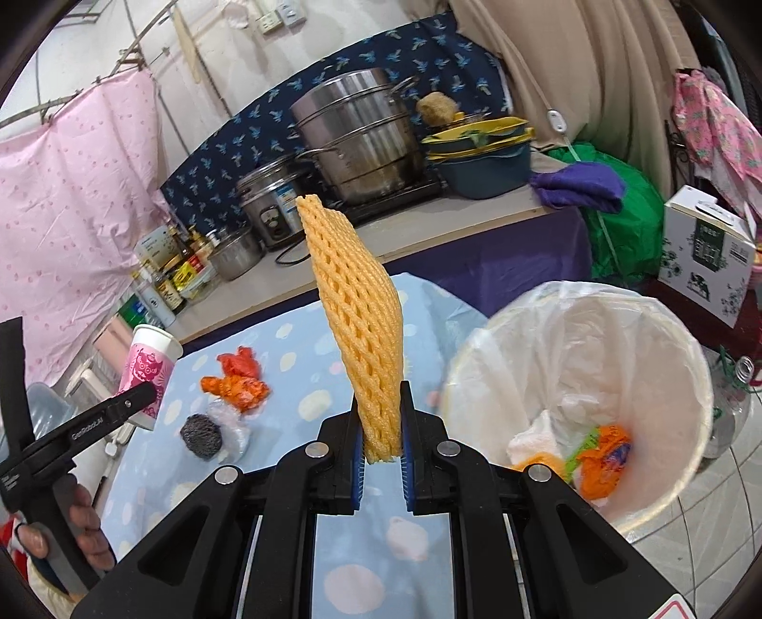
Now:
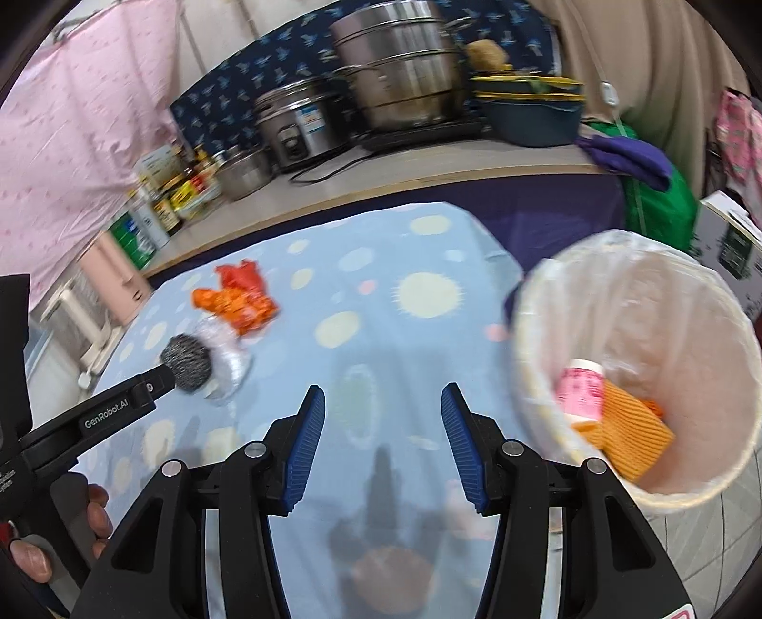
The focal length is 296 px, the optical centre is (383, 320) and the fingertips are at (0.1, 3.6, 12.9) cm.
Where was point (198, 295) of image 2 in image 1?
[205, 383]
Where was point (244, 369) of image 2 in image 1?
[246, 441]
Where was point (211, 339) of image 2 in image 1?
[219, 418]
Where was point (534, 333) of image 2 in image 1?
[464, 396]
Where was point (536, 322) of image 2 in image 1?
[466, 386]
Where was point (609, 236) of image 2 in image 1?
[540, 291]
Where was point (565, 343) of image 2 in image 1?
[514, 392]
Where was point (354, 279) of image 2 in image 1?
[326, 361]
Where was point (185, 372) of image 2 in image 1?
[201, 444]
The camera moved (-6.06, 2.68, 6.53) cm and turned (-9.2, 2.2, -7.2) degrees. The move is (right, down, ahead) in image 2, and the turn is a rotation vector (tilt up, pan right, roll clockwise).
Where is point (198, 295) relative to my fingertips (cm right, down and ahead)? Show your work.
Match in image 1: (205, 383)
Lens distortion: too large to triangulate
Estimated depth ~ 28.5 cm
Right of the camera ~ -20.8 cm
Down from the camera ~ -2.7 cm
Offset = (right, down, depth) - fingertips = (-20.8, -2.7, 28.5) - (0.1, 3.6, 12.9) = (-20.9, -6.3, 15.6) cm
Between the fingers? no
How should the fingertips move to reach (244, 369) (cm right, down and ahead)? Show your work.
Match in image 1: (246, 441)
Lens distortion: too large to triangulate
Estimated depth ~ 26.7 cm
Right of the camera ~ -13.8 cm
Down from the camera ~ 4.9 cm
Offset = (right, down, depth) - fingertips = (-13.8, 4.9, 26.7) - (0.1, 3.6, 12.9) = (-13.9, 1.3, 13.8) cm
Between the fingers? no
